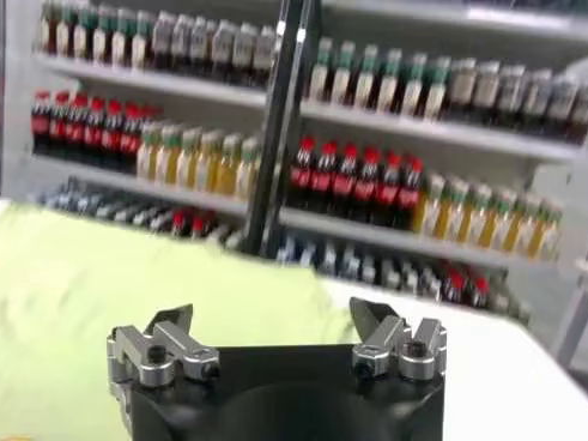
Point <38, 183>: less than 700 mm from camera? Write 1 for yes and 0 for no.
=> 0
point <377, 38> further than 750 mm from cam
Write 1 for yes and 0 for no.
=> 1
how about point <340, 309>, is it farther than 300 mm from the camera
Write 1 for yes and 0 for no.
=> 1
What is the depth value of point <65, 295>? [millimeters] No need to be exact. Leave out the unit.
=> 334
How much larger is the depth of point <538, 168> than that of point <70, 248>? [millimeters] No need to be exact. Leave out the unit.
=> 859
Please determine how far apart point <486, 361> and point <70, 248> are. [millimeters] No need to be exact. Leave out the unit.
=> 423
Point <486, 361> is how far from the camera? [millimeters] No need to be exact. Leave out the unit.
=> 363
